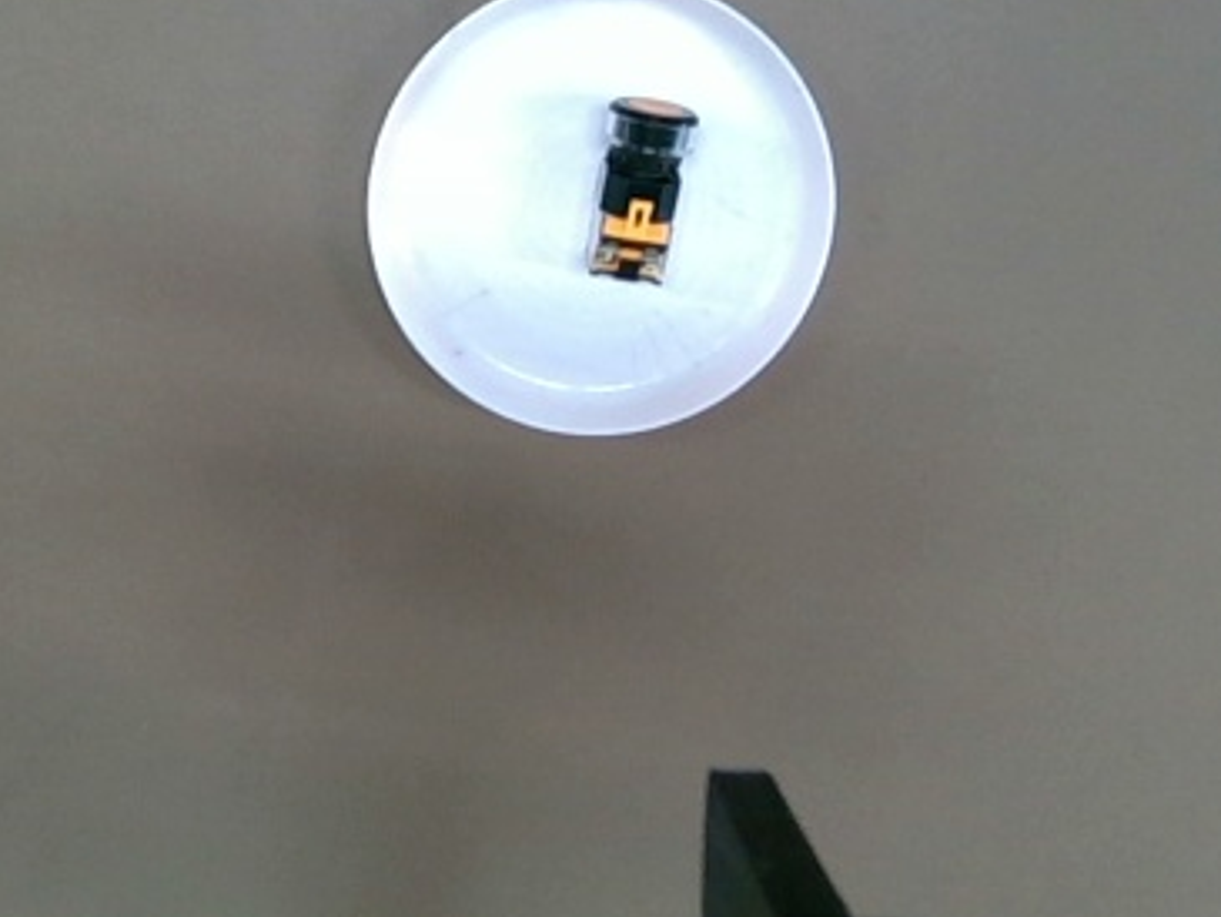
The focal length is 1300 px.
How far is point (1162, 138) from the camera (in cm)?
51.6
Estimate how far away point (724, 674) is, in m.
0.578
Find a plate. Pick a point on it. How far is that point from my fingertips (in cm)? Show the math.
Where the fingertips would meet: at (338, 801), depth ≈ 16.4 cm
Plate: at (493, 142), depth ≈ 52.5 cm
Ahead = object depth − fingertip depth = 52.5 − 16.4 = 36.1 cm
Right of the fingertips ≈ 3.9 cm
Down from the fingertips ≈ -13.6 cm
Distance = √(ahead² + right² + down²) = √(36.1² + 3.9² + (-13.6)²) = 38.8 cm
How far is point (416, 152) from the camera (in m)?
0.524
